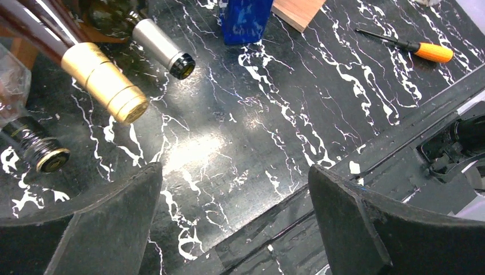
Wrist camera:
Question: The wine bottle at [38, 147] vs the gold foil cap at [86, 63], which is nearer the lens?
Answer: The gold foil cap is closer.

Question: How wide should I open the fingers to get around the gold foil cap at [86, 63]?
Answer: Just about 2.7 centimetres.

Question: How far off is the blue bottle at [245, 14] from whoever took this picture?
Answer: 33.1 centimetres.

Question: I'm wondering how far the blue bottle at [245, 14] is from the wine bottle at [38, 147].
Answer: approx 27.9 centimetres

